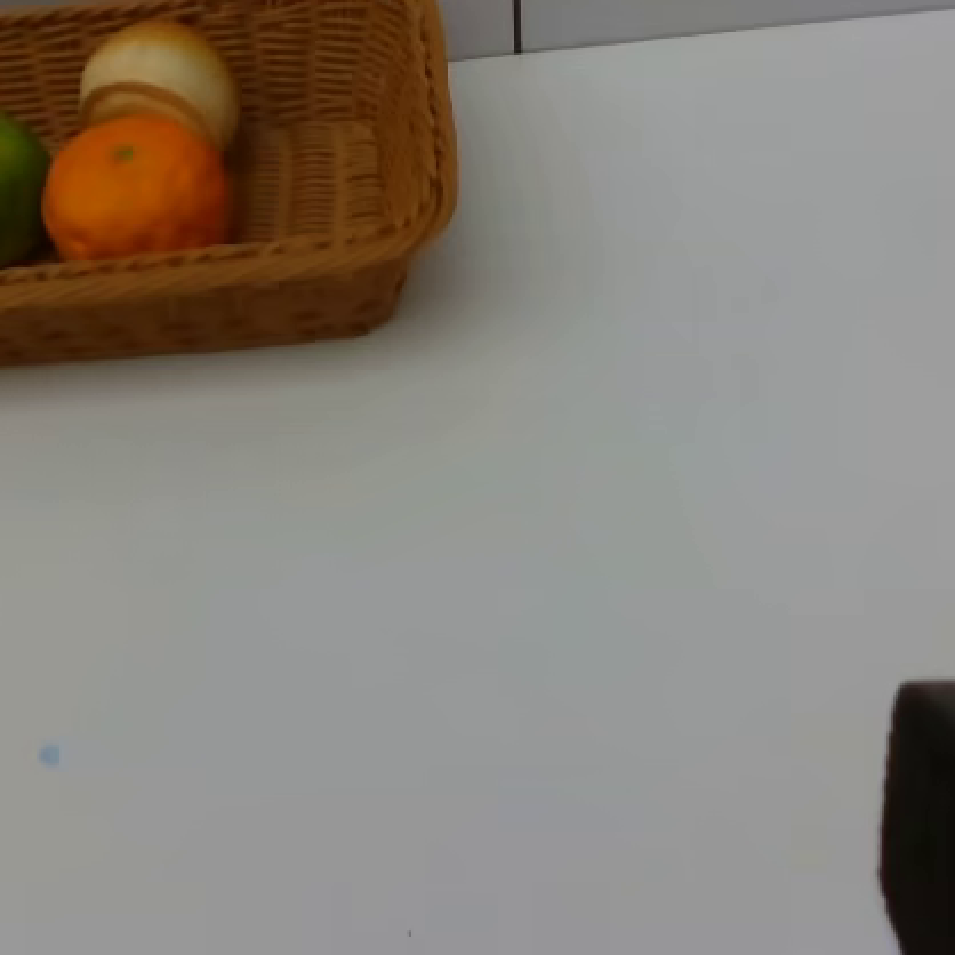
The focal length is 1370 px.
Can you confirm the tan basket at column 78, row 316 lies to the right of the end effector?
No
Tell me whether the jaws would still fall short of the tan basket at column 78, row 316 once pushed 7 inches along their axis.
Yes
